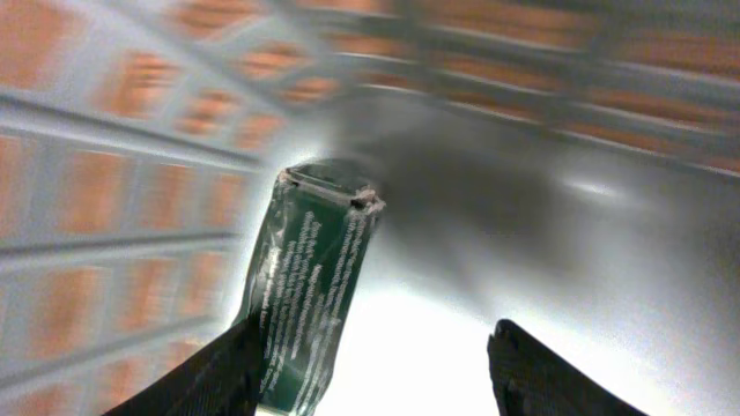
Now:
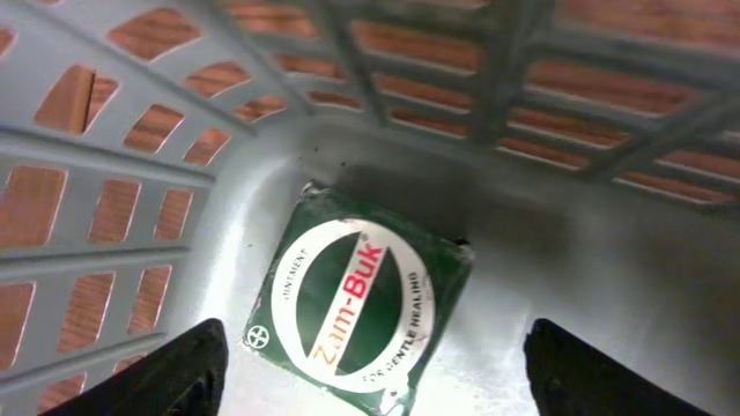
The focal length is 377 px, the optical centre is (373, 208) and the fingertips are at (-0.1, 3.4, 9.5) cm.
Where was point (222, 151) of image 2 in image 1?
[268, 134]
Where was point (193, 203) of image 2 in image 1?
[238, 189]
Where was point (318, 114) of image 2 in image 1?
[370, 94]
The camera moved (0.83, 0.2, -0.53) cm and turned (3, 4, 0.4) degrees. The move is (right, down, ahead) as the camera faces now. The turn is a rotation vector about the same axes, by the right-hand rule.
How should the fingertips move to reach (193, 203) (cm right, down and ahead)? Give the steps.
Same point in image 1: (238, 189)
Lens distortion: small
Corrected for the turn = (238, 189) rotated by (-3, -4, -0.4) degrees = (208, 210)
Disparity in x = 208 - 193 = 15 px
Pixels from centre = 208 - 373 = -165 px
Depth = (focal length * move right - pixels from centre * move ahead) / disparity = (377 * 0.83 - (-165) * (-0.53)) / 15 = (312.91 - 87.45) / 15 = 225.46 / 15 = 15.0 cm
Right of the camera = (x - centre x) * depth / focal length = (193 - 373) * 15.0 / 377 = -7.2 cm
Down from the camera = (y - centre y) * depth / focal length = (203 - 208) * 15.0 / 377 = -0.2 cm
From the fingertips = (right, down, depth) - fingertips = (-7.2, -0.2, 15.0) - (-0.1, 3.4, 9.5) = (-7.1, -3.6, 5.5) cm
If I closed now, would that point be between the fingertips? no
